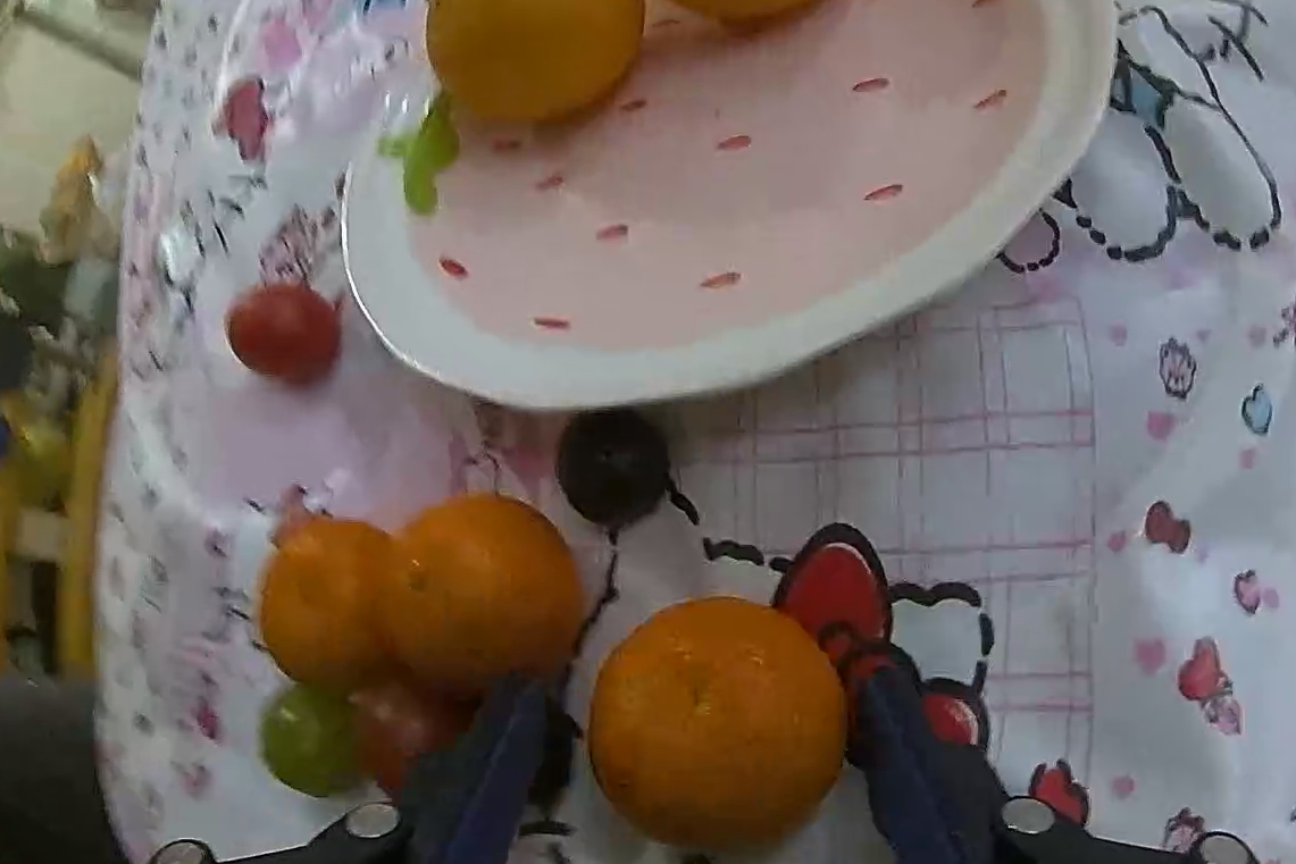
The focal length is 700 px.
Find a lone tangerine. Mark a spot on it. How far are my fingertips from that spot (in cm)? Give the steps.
Where the fingertips would meet: pixel (705, 701), depth ≈ 12.9 cm
Lone tangerine: pixel (718, 718), depth ≈ 9.8 cm
Forward = object depth - fingertip depth = 9.8 - 12.9 = -3.1 cm
Right of the fingertips ≈ 0.2 cm
Down from the fingertips ≈ -0.6 cm
Total distance = √(forward² + right² + down²) = √((-3.1)² + 0.2² + (-0.6)²) = 3.2 cm
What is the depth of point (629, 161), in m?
0.16
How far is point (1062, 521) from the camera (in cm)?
10.8
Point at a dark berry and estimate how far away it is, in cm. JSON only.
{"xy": [612, 464], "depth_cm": 14.1}
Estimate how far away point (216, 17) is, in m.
0.27
